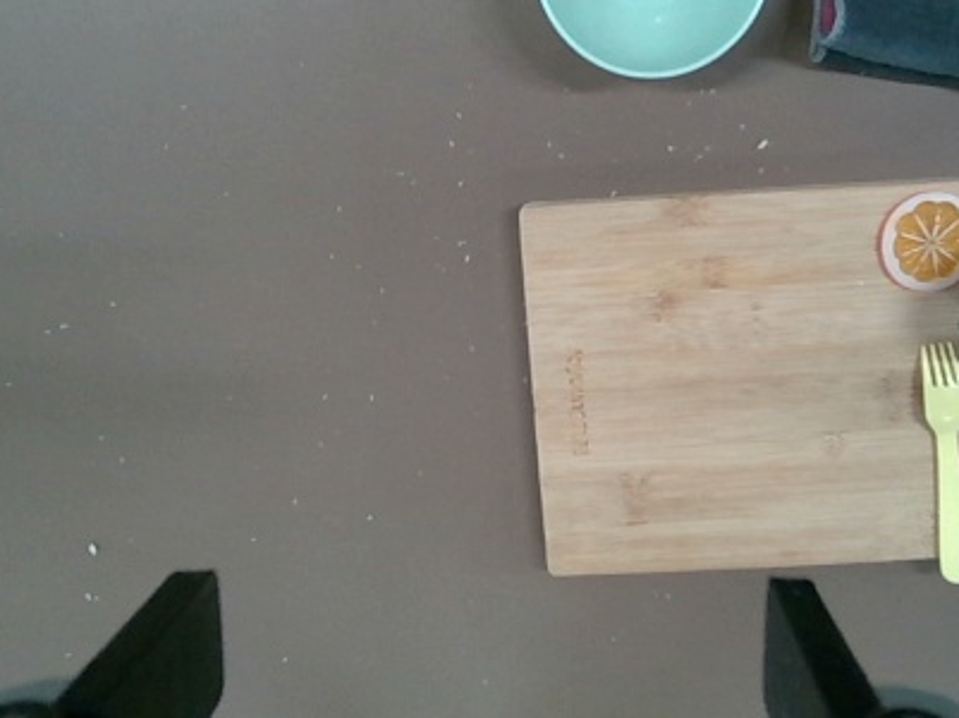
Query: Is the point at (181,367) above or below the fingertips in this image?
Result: Above.
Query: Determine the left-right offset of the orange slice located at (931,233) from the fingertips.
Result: 222 mm right.
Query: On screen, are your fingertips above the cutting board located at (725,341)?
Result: No.
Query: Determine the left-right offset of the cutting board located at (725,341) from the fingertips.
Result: 110 mm right.
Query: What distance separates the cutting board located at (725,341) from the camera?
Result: 545 mm.
